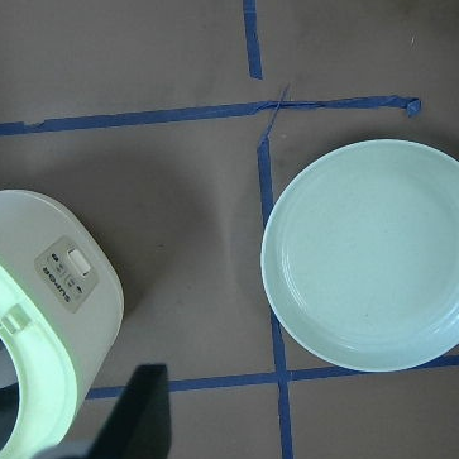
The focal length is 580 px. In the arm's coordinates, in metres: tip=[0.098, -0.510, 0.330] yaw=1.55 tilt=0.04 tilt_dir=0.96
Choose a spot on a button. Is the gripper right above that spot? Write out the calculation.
Button: at (76, 257)
Going straight down, the gripper lands at: (304, 189)
Gap right in the picture ≈ -0.165 m
Gap up in the picture ≈ -0.035 m
Picture right, in the arm's axes = (cos(yaw), sin(yaw)) = (cos(1.55), sin(1.55)) = (0.021, 1.000)
Picture up, in the arm's axes = (-sin(yaw), cos(yaw)) = (-1.000, 0.021)
Move = gap right · picture right + gap up · picture up = -0.165 · (0.021, 1.000) + (-0.035) · (-1.000, 0.021) = (0.032, -0.166) m
Target = tip + move = (0.098, -0.510) + (0.032, -0.166) = (0.130, -0.676) m
Distance to move = √(0.032² + (-0.166)²) = 0.169 m
Lined up (within 0.02 m)? 0.169 ≥ 0.02, so no
